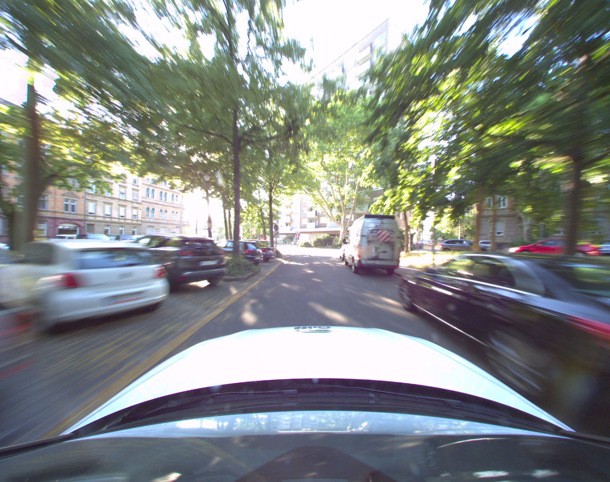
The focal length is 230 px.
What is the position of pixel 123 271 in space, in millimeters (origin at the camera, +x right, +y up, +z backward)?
(-3212, -538, -3954)

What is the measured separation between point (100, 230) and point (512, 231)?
207ft

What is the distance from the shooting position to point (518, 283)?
99.4 inches

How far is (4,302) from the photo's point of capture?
1.38m

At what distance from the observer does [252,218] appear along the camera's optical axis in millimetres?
31725

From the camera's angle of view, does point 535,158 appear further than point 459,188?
No

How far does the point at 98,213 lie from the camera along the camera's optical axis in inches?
1544

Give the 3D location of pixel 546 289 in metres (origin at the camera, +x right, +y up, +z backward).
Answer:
(2.34, -0.48, -2.25)

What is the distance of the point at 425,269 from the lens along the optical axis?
4.26 meters

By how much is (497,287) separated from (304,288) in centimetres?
529

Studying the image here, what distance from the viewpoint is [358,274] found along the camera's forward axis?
10.6 meters

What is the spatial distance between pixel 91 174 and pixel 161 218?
187ft

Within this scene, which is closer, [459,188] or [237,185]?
[459,188]

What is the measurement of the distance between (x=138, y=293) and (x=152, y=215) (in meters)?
57.4

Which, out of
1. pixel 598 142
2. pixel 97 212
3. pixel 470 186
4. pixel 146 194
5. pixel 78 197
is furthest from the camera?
pixel 146 194

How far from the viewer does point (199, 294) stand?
633 centimetres

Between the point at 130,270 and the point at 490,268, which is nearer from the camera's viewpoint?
the point at 490,268

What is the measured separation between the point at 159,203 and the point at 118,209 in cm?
997

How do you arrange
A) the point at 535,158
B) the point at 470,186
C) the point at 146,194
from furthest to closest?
the point at 146,194 → the point at 470,186 → the point at 535,158

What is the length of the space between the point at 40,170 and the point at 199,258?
518 centimetres

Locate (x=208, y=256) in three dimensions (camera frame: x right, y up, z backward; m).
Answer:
(-2.95, -0.50, -6.68)

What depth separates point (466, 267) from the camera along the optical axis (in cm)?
349

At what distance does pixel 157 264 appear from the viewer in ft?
14.9
